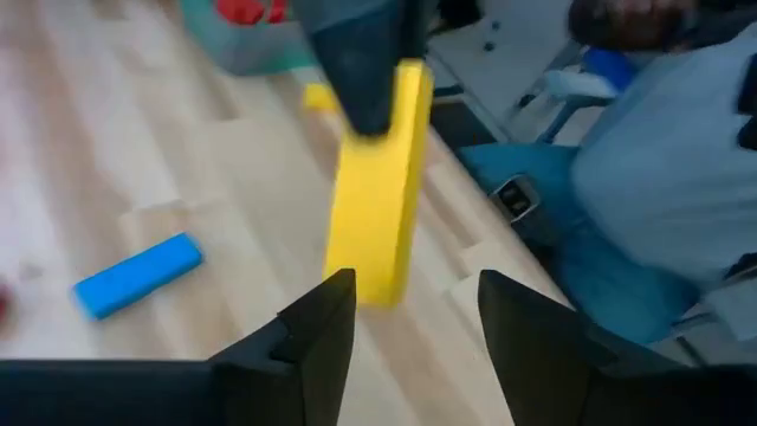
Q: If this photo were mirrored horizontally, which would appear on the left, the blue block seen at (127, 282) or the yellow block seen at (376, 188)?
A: the yellow block
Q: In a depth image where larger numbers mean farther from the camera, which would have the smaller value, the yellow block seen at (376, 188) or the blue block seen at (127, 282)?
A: the yellow block
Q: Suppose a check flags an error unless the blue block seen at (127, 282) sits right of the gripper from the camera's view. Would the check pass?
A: no
